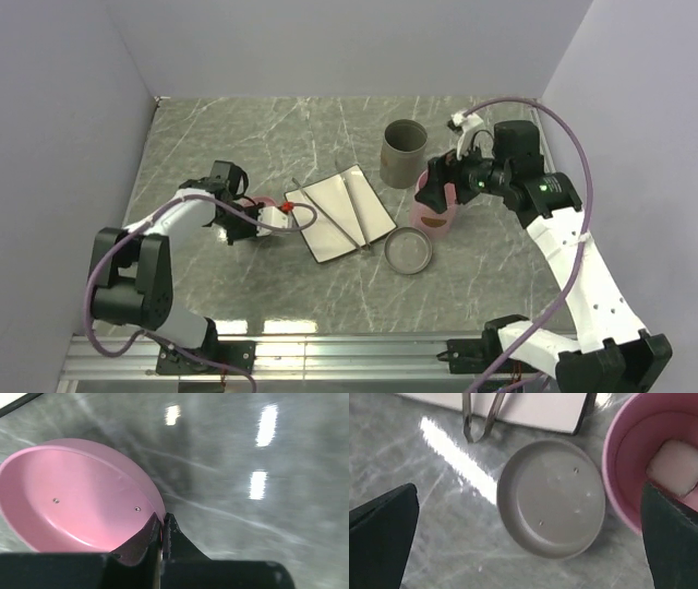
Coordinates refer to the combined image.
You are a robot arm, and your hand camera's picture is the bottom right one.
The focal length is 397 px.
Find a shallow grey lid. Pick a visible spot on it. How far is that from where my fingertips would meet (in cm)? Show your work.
Where the fingertips would meet: at (526, 494), depth ≈ 14.9 cm
Shallow grey lid: at (551, 498), depth ≈ 38.8 cm
Ahead = object depth - fingertip depth = 38.8 - 14.9 = 23.9 cm
Right of the fingertips ≈ 1.6 cm
Down from the fingertips ≈ 3.4 cm
Total distance = sqrt(ahead^2 + right^2 + down^2) = sqrt(23.9^2 + 1.6^2 + 3.4^2) = 24.2 cm
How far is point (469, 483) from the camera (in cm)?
41.7
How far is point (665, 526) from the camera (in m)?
0.12
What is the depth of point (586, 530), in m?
0.37
